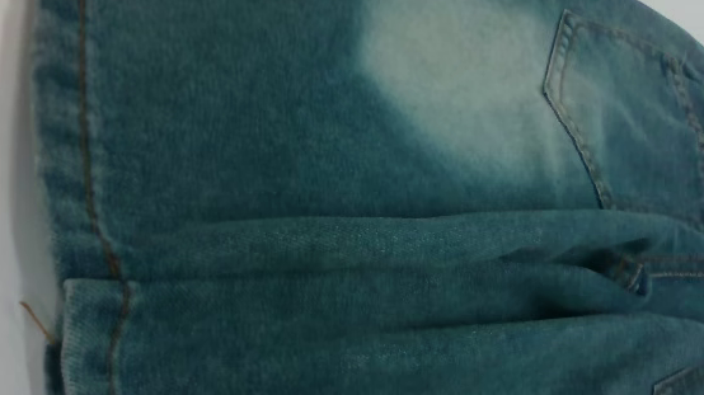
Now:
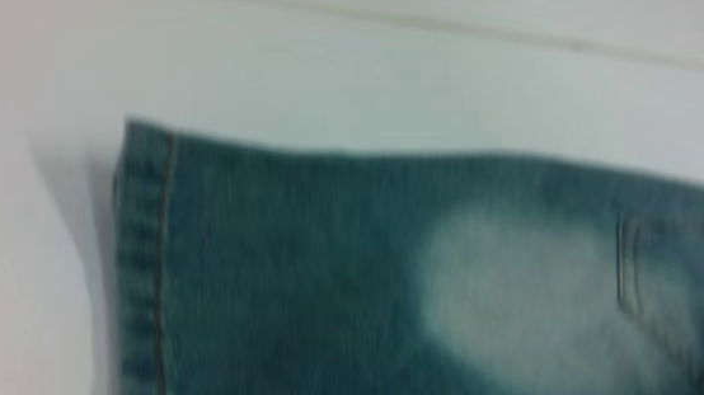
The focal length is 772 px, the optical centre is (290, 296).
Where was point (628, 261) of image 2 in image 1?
[561, 52]
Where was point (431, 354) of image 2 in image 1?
[360, 85]
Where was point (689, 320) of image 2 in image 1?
[600, 121]
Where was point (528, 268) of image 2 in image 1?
[468, 31]
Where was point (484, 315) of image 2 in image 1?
[418, 63]
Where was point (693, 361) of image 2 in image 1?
[593, 157]
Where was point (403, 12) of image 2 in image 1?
out of view
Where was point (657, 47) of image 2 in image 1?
out of view
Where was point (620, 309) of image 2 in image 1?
[543, 94]
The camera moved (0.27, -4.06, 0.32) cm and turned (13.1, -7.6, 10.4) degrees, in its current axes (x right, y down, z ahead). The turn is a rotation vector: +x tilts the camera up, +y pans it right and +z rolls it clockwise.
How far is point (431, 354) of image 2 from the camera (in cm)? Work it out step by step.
Match in image 1: (360, 85)
Lens distortion: small
With the camera's turn undone = (360, 85) rotated by (-13.1, 7.6, -10.4) degrees = (437, 246)
Parallax in y = 246 - 354 = -108 px
Pixels from centre = 246 - 296 = -50 px
Depth = (focal length × move down - pixels from centre × move ahead) / parallax = (772 × (-4.06) - (-50) × 0.32) / (-108) = (-3134.32 - (-16)) / (-108) = -3118.32 / (-108) = 28.9 cm
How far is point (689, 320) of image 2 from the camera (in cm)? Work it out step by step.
Match in image 1: (600, 121)
Lens distortion: small
With the camera's turn undone = (600, 121) rotated by (-13.1, 7.6, -10.4) degrees = (690, 231)
Parallax in y = 231 - 320 = -89 px
Pixels from centre = 231 - 296 = -65 px
Depth = (focal length × move down - pixels from centre × move ahead) / parallax = (772 × (-4.06) - (-65) × 0.32) / (-89) = (-3134.32 - (-20.8)) / (-89) = -3113.52 / (-89) = 35.0 cm
